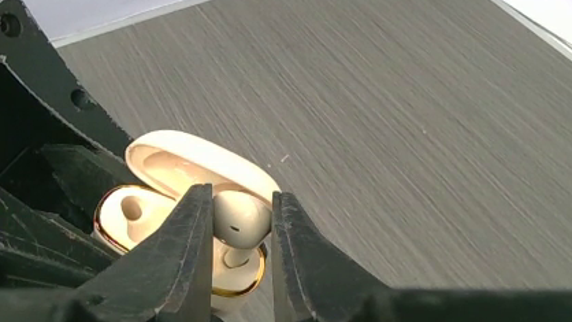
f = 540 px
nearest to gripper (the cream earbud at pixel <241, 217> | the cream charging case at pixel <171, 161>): The cream earbud.
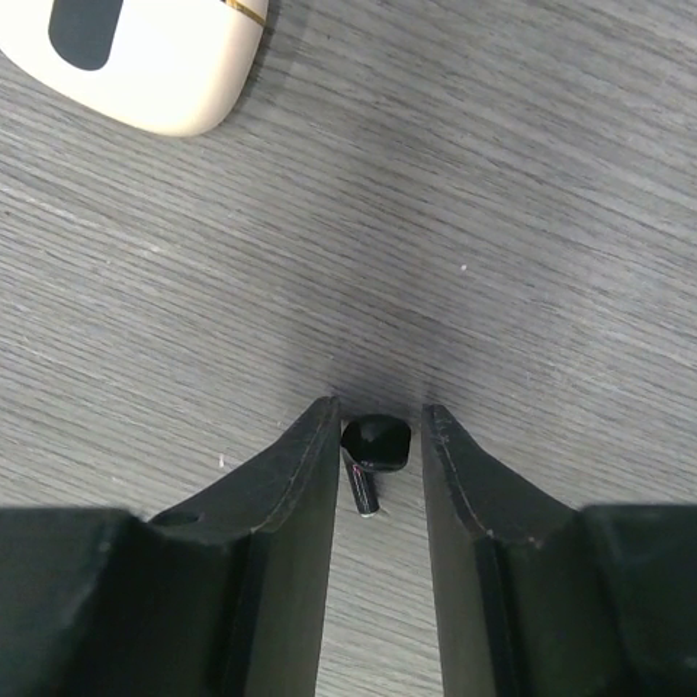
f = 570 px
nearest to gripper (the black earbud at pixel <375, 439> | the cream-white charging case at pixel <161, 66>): The black earbud.
